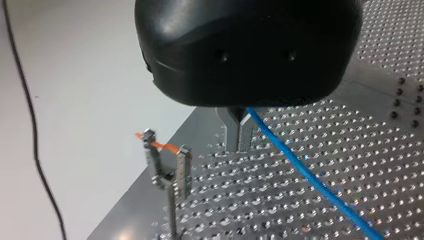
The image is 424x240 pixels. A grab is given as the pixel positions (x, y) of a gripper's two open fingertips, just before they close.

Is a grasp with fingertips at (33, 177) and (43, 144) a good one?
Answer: No

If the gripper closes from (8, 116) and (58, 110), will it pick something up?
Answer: Yes

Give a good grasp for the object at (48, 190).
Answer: [[19, 114], [48, 108]]

